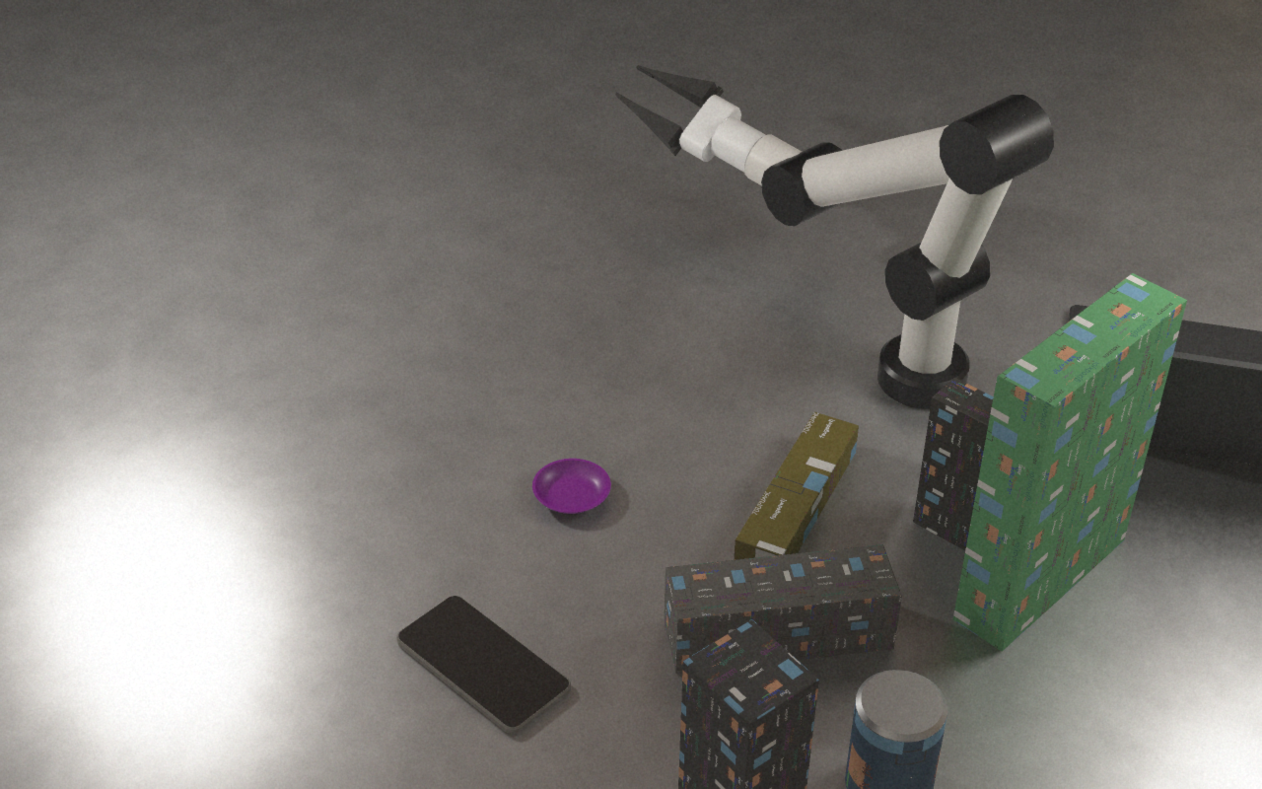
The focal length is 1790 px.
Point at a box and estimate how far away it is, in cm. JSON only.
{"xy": [1065, 458], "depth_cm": 150.8}
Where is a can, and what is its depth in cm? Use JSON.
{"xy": [896, 732], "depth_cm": 141.6}
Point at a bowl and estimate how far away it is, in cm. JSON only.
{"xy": [571, 485], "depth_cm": 178.4}
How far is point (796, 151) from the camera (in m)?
2.02
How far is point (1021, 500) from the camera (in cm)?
151.2
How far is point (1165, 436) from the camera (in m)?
1.81
